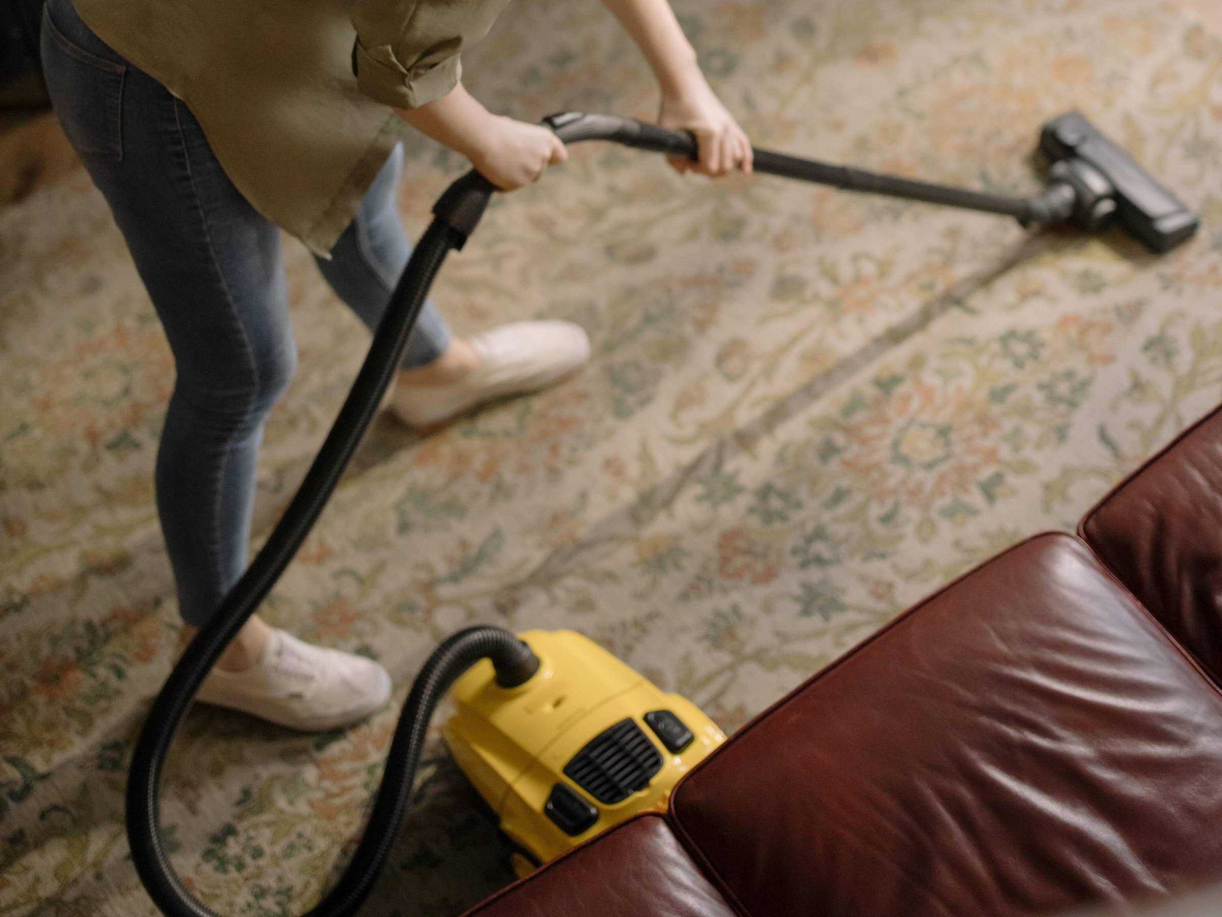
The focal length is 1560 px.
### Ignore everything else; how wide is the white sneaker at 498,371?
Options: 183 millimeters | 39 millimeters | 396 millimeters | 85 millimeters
85 millimeters

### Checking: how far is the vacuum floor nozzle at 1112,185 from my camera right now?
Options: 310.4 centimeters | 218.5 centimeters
218.5 centimeters

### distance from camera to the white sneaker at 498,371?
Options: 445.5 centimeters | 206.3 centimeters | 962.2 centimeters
206.3 centimeters

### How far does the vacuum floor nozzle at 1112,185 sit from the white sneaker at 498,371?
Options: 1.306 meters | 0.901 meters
0.901 meters

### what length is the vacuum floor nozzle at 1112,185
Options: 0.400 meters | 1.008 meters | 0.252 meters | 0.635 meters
0.252 meters

